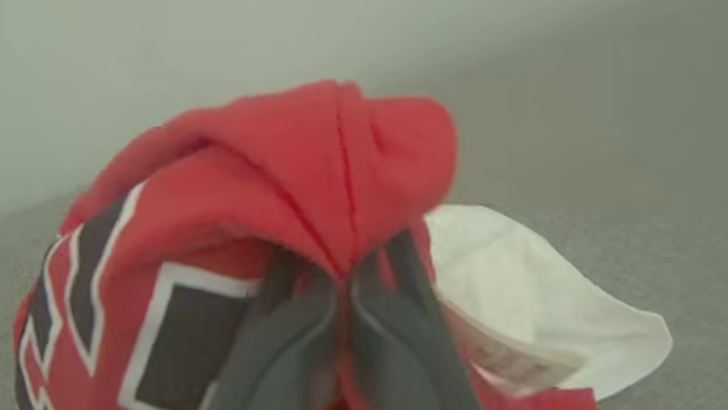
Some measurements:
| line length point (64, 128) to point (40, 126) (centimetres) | 1.7 |
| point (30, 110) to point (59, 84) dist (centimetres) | 2.6 |
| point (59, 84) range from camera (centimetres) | 44.3 |
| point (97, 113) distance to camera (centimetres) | 47.1 |
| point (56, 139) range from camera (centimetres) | 46.6 |
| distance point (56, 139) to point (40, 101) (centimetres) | 3.4 |
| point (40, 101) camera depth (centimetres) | 44.2 |
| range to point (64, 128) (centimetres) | 46.4 |
